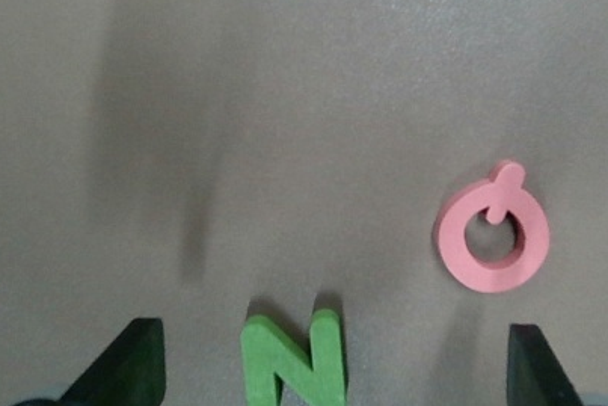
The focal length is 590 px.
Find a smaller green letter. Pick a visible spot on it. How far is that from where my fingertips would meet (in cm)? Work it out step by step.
Where the fingertips would meet: at (337, 351), depth ≈ 16.4 cm
Smaller green letter: at (273, 361), depth ≈ 17.3 cm
Forward = object depth − fingertip depth = 17.3 − 16.4 = 0.9 cm
Right of the fingertips ≈ -2.0 cm
Down from the fingertips ≈ 0.6 cm
Total distance = √(forward² + right² + down²) = √(0.9² + (-2.0)² + 0.6²) = 2.3 cm
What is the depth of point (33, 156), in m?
0.173
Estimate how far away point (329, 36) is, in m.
0.174
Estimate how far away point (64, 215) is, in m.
0.175
